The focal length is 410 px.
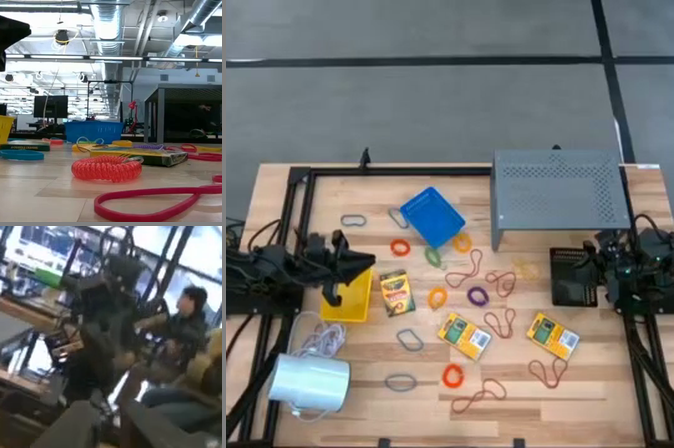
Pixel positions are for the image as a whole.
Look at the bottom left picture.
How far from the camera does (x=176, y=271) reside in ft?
13.53

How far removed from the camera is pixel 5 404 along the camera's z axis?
590mm

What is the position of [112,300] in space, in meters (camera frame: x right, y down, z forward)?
(0.001, -0.053, 0.595)

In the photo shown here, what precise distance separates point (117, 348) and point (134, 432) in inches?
18.63

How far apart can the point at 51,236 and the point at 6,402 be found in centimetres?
372.0

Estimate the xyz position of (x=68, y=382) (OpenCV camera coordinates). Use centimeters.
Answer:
(-7.9, 8.3, 72.7)

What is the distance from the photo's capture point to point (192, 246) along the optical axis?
4.07m

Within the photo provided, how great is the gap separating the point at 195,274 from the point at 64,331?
3679 millimetres

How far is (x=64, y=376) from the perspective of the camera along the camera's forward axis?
743 millimetres

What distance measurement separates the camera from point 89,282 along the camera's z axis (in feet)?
1.94

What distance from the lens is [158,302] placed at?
23.74 inches

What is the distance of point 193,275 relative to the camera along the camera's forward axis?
4114 mm

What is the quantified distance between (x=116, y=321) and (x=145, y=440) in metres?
0.50

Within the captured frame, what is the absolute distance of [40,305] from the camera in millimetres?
2132

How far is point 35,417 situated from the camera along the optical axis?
632 mm

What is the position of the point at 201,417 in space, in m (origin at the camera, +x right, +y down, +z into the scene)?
(0.159, 0.144, 0.737)
